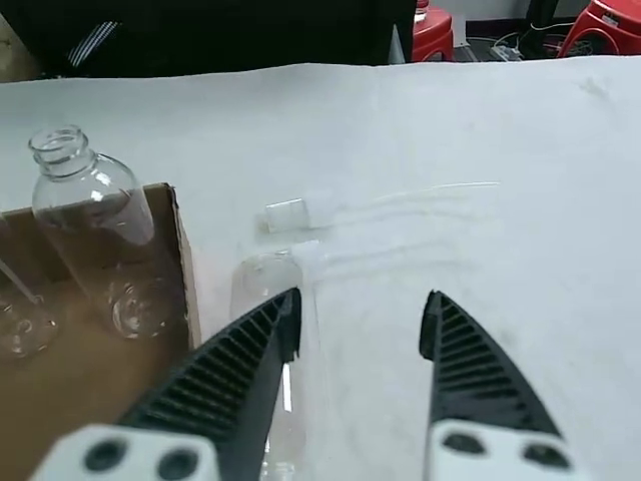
Q1. camera to the spot at column 255, row 281 distance pls
I need it in m.
A1. The depth of the spot at column 255, row 281 is 0.262 m.

Q2. Compute the depth of the spot at column 439, row 27 in camera coordinates. I need it in m.
A2. The spot at column 439, row 27 is at a depth of 1.129 m.

Q3. Give me the range from the camera to the spot at column 285, row 148. I need it in m.
A3. Measured from the camera, the spot at column 285, row 148 is 0.351 m away.

Q4. Does the spot at column 153, row 465 or the spot at column 133, row 88 sit farther from the camera?
A4. Looking at the spot at column 153, row 465 and the spot at column 133, row 88, the one further back is the spot at column 133, row 88.

Q5. Estimate how far from the lens the spot at column 525, row 345 is. I need it in m.
A5. The spot at column 525, row 345 has a depth from the camera of 0.234 m.

Q6. Could you estimate how far the spot at column 337, row 148 is from the camera? I need it in m.
A6. From the lens, the spot at column 337, row 148 is about 0.351 m away.

Q7. dist the spot at column 439, row 27 to the spot at column 133, row 88? I need it in m.
A7. The actual distance between the spot at column 439, row 27 and the spot at column 133, row 88 is close to 0.931 m.

